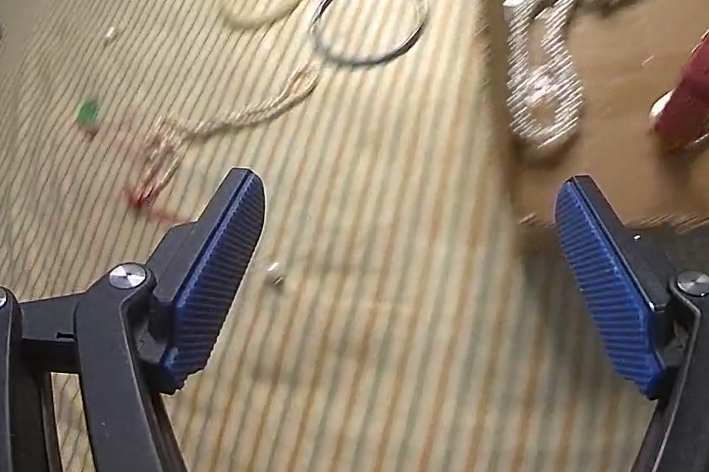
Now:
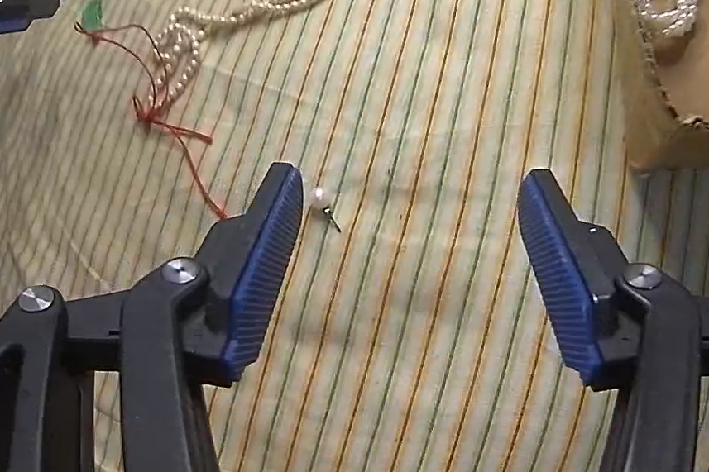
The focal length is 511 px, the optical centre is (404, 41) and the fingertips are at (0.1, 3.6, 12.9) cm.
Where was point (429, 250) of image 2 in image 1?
[357, 311]
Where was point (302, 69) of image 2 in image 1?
[261, 169]
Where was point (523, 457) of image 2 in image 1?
out of view
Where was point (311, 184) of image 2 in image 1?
[266, 257]
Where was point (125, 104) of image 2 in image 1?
[118, 191]
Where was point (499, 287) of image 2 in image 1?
[410, 339]
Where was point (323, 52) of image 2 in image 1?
[278, 157]
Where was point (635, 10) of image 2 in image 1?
[516, 129]
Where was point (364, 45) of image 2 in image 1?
[310, 152]
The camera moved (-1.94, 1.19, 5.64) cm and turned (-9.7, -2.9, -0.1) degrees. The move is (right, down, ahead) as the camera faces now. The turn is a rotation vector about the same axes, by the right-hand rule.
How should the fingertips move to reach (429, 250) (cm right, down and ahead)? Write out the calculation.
Same point in image 1: (357, 311)
Lens distortion: too large to triangulate
Depth by eye ≈ 16.9 cm
Right of the camera ≈ 0.9 cm
Down from the camera ≈ 7.4 cm
From the fingertips = (right, down, depth) - fingertips = (0.9, 7.4, 16.9) - (0.1, 3.6, 12.9) = (0.8, 3.8, 4.0) cm
Between the fingers? no
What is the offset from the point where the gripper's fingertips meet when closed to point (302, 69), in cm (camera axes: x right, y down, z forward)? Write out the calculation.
Same point in image 1: (261, 169)
Lens distortion: too large to triangulate
Depth by eye ≈ 21.1 cm
Right of the camera = (x - centre x) * depth / focal length = (302 - 404) * 21.1 / 511 = -4.2 cm
Down from the camera = (y - centre y) * depth / focal length = (69 - 41) * 21.1 / 511 = 1.2 cm
From the fingertips = (right, down, depth) - fingertips = (-4.2, 1.2, 21.1) - (0.1, 3.6, 12.9) = (-4.3, -2.4, 8.2) cm
Between the fingers? no
